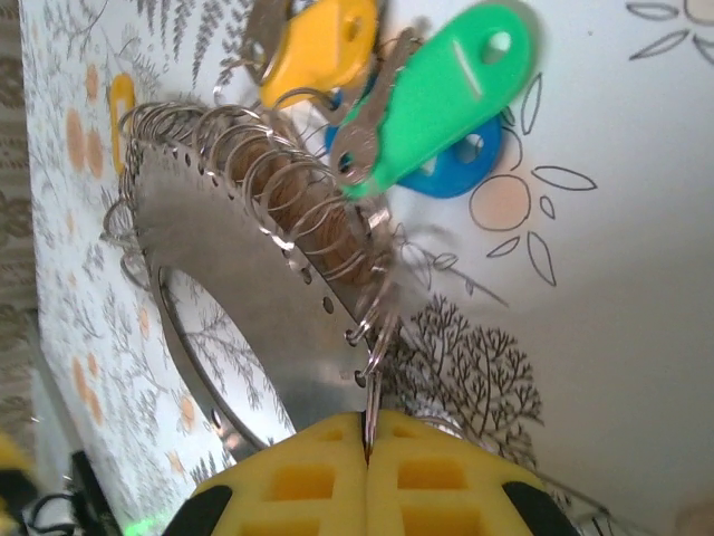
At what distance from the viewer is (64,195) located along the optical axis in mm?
319

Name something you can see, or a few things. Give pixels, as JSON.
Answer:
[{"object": "keyring", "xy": [239, 302]}, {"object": "thin wire ring", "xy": [376, 377]}]

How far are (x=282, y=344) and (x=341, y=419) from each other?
0.056m

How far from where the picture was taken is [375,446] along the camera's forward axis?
74mm

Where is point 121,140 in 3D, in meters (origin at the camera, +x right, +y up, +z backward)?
(-0.123, 0.065, -0.221)

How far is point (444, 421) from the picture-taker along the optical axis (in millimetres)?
101

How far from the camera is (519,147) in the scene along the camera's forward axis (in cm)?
8.0

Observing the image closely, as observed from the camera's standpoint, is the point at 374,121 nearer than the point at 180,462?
Yes

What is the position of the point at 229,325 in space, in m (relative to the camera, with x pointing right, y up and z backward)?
(-0.050, -0.022, -0.167)

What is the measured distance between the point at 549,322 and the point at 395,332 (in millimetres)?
38

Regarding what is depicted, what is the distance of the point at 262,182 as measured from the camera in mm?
129

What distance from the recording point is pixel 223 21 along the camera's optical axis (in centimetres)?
14.3

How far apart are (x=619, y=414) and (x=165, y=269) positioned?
184 millimetres

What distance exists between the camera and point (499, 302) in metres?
0.088

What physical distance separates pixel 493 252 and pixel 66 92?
1.018 ft

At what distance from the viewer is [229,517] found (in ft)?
0.183

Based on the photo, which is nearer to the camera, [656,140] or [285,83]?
[656,140]

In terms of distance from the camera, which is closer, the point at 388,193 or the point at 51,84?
the point at 388,193
